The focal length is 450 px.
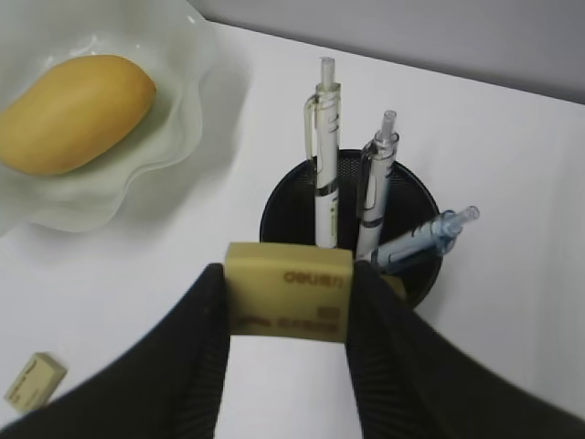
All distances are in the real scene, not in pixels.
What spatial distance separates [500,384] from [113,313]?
283 millimetres

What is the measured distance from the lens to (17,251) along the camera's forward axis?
0.321 m

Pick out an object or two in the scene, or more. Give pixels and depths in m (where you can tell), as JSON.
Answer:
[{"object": "yellow eraser", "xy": [287, 294], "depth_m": 0.107}, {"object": "black mesh pen holder", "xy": [278, 208]}, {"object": "loose eraser", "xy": [34, 381], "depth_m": 0.285}]

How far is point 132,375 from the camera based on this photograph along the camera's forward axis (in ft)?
0.233

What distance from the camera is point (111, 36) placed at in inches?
14.01

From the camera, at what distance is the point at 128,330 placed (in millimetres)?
298

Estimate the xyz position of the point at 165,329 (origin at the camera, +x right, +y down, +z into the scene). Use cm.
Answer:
(-2.4, 2.4, 8.5)

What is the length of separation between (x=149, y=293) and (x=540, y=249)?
0.255 metres

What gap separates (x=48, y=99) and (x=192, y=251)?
0.134 metres

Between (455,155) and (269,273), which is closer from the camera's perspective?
(269,273)

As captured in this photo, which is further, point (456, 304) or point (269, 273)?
point (456, 304)

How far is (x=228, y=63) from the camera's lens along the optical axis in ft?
1.129

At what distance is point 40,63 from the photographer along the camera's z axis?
35.9cm

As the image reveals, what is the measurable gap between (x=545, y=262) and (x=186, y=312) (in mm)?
261

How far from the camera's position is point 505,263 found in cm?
28.4

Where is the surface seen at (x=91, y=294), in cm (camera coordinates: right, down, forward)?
(-13.8, 6.2, 30.7)

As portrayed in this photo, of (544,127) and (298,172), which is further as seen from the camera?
(544,127)

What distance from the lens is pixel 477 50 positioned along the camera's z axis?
30.0 cm
